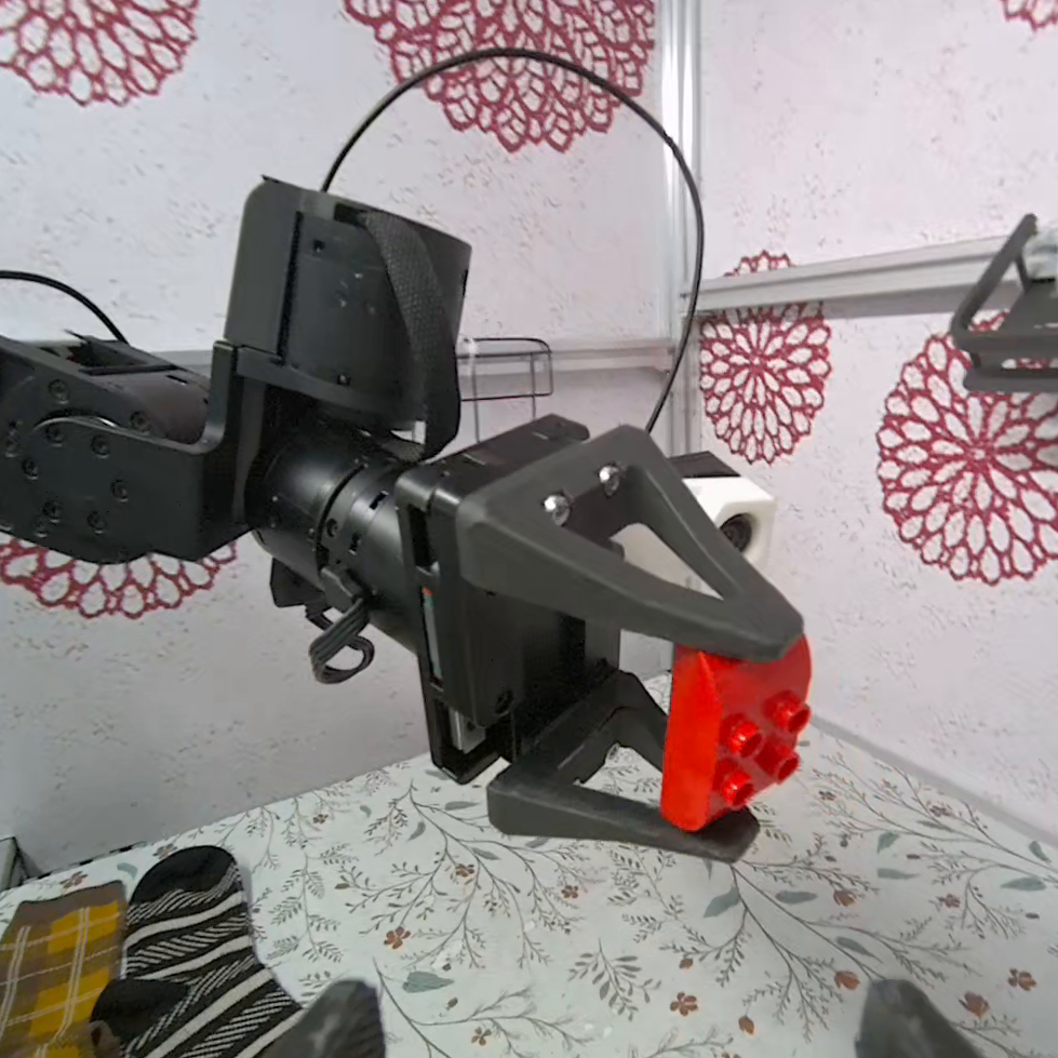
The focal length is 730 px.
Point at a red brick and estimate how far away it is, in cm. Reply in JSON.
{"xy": [735, 739], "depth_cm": 18.1}
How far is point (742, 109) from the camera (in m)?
0.758
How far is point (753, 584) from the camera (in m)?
0.188
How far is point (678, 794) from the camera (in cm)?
19.8
